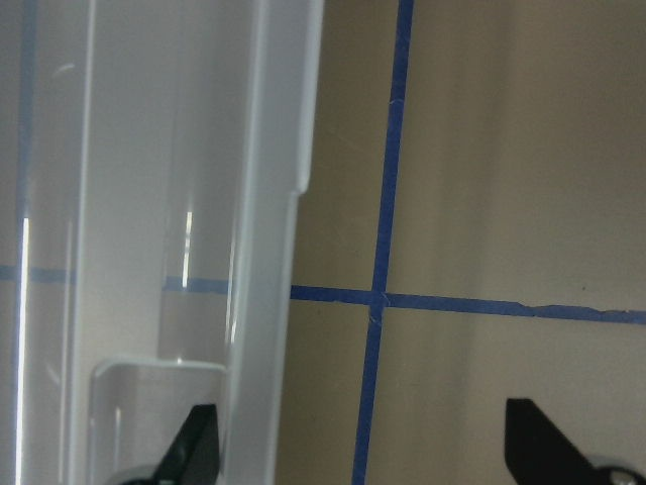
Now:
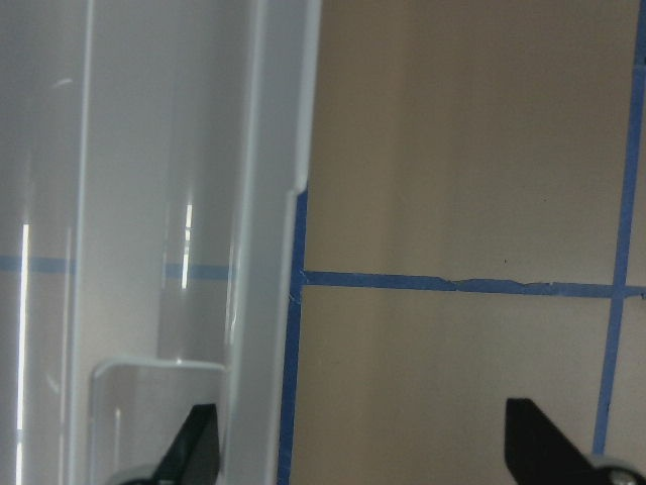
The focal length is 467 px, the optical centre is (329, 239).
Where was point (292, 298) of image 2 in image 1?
[373, 320]
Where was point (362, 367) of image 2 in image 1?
[439, 389]
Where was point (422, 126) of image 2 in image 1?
[508, 153]
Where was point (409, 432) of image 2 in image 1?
[482, 455]
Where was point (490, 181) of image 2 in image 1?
[572, 209]
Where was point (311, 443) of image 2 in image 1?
[385, 463]
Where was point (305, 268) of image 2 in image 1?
[387, 290]
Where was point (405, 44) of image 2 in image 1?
[494, 72]
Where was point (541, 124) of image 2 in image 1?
[624, 154]
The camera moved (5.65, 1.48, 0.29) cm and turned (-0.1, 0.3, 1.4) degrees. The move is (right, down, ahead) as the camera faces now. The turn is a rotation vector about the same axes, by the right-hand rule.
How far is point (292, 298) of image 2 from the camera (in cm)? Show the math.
Same point in image 1: (373, 320)
Lens distortion: small
Without the rotation = (373, 320) rotated by (0.1, -0.3, -1.4) degrees = (372, 318)
Parallax in x = 372 − 292 = 80 px
Pixels from centre = 372 − 329 = 43 px
Depth = (focal length × move right − pixels from centre × move ahead) ÷ parallax = (467 × 5.65 − 43 × 0.29) ÷ 80 = (2638.55 − 12.47) ÷ 80 = 2626.08 ÷ 80 = 32.8 cm
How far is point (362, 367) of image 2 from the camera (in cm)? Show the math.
Same point in image 1: (439, 389)
Lens distortion: small
Without the rotation = (439, 389) rotated by (0.1, -0.3, -1.4) degrees = (440, 385)
Parallax in x = 440 − 362 = 78 px
Pixels from centre = 440 − 329 = 111 px
Depth = (focal length × move right − pixels from centre × move ahead) ÷ parallax = (467 × 5.65 − 111 × 0.29) ÷ 78 = (2638.55 − 32.19) ÷ 78 = 2606.36 ÷ 78 = 33.4 cm
